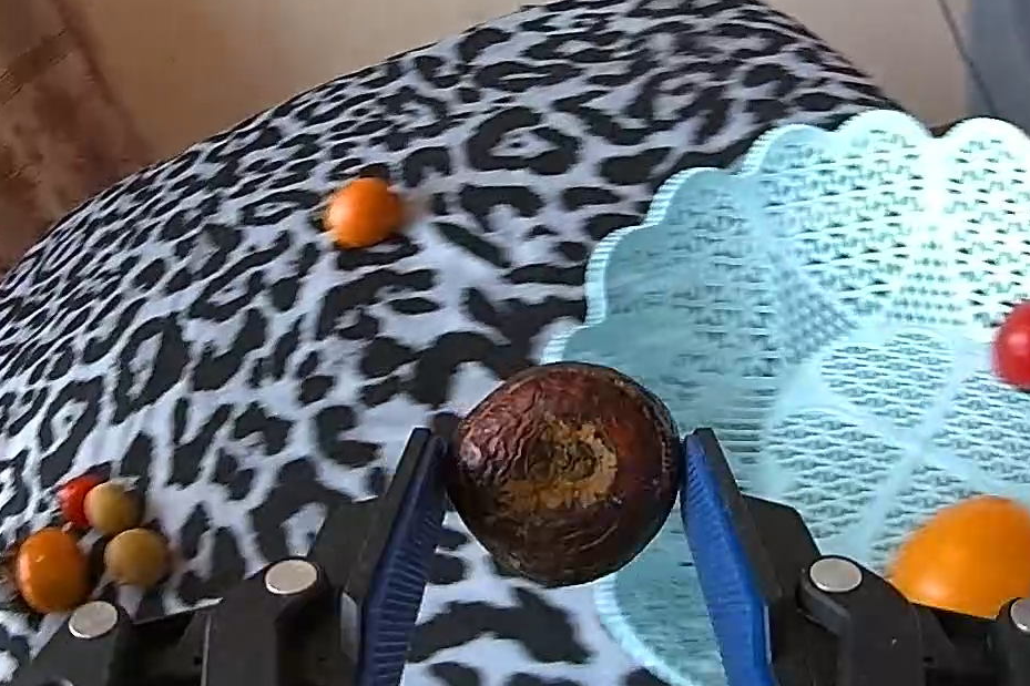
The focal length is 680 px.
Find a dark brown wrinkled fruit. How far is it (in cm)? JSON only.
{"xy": [567, 463], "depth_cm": 11.0}
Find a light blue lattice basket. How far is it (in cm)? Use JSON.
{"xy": [814, 298], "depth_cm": 24.1}
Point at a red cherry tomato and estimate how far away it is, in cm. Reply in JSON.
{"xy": [1029, 338], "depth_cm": 18.0}
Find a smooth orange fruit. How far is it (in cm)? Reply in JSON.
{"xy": [50, 574], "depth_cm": 22.6}
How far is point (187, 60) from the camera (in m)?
1.14
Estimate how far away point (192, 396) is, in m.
0.32
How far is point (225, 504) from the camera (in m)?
0.26
